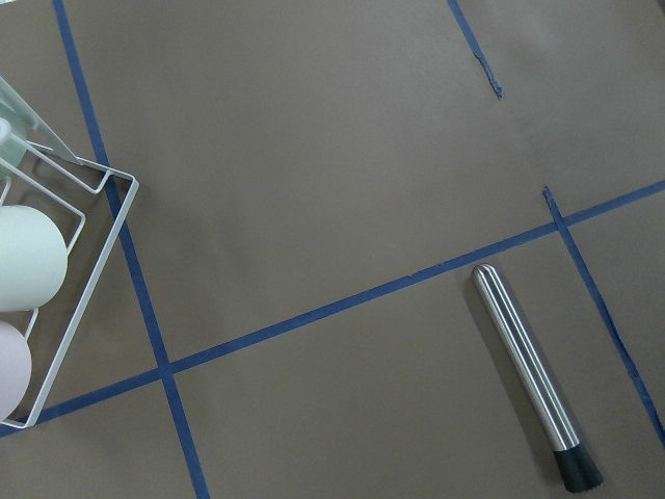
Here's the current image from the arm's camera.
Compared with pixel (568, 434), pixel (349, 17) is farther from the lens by 10 cm.
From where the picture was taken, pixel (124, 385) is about 41 cm away.
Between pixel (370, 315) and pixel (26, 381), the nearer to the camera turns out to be pixel (26, 381).
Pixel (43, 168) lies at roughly 44 cm from the camera.
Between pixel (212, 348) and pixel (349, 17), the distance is 37 cm.
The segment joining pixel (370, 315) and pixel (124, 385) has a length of 22 cm.
